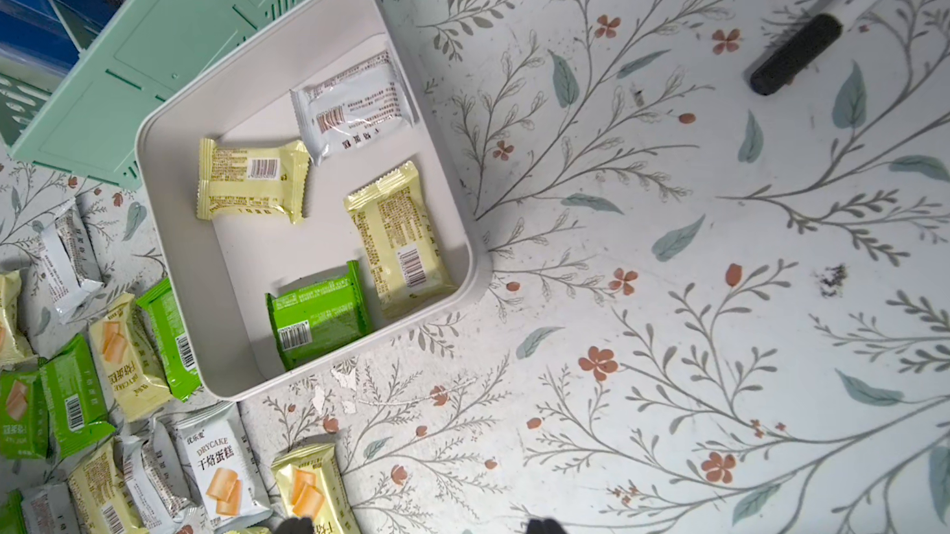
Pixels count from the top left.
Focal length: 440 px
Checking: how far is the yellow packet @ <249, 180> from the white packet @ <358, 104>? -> 9.2 cm
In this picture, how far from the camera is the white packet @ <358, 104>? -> 28.6 cm
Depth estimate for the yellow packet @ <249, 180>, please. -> 30.8 cm
